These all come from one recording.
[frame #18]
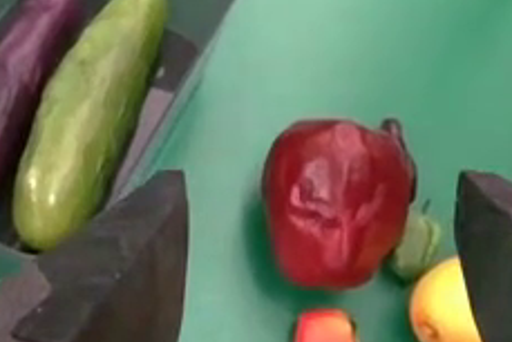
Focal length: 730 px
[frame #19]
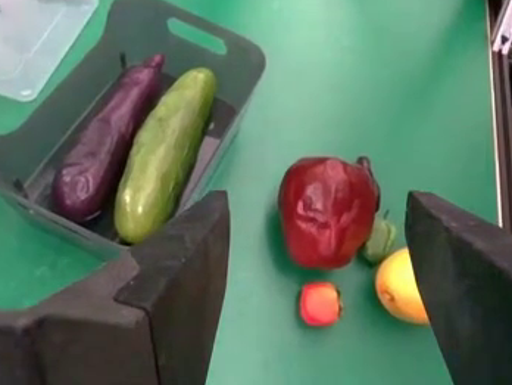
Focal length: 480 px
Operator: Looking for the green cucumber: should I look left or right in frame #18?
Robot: Left.
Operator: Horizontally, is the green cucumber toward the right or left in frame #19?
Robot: Left.
